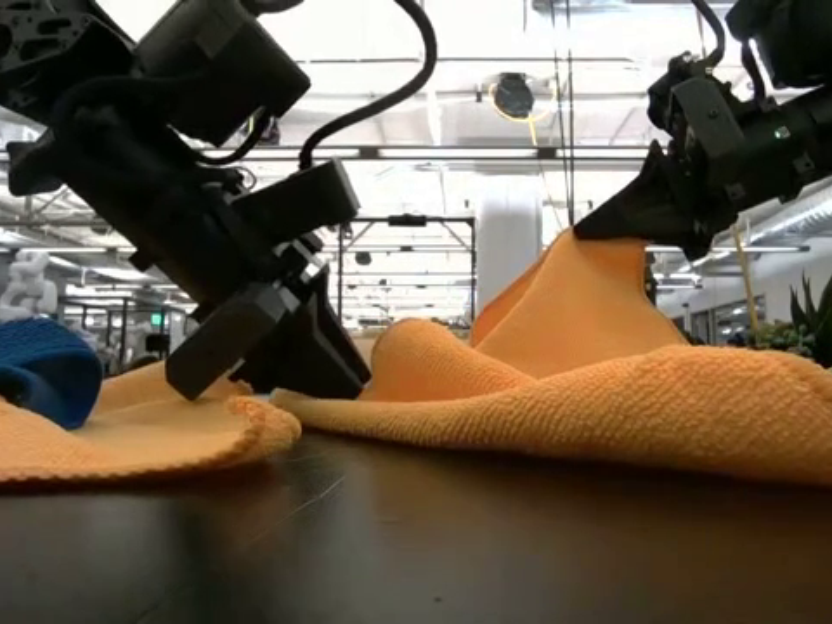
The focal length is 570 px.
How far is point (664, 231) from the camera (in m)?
0.395
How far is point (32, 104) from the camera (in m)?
0.289
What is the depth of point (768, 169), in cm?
35.4
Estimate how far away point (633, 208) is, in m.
0.385
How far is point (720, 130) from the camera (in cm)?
29.8
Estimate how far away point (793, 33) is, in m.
0.353
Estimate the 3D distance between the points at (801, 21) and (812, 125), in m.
0.065
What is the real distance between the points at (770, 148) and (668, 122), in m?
0.086
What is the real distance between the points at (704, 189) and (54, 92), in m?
0.351
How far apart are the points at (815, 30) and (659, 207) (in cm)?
13.6
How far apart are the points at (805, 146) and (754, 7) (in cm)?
10.0
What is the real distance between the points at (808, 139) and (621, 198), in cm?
11.4
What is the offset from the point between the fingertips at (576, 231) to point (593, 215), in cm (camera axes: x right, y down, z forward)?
1.0, -1.0, -1.0
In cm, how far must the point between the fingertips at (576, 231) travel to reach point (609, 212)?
2.8
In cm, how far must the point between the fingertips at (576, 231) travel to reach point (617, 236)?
2.9
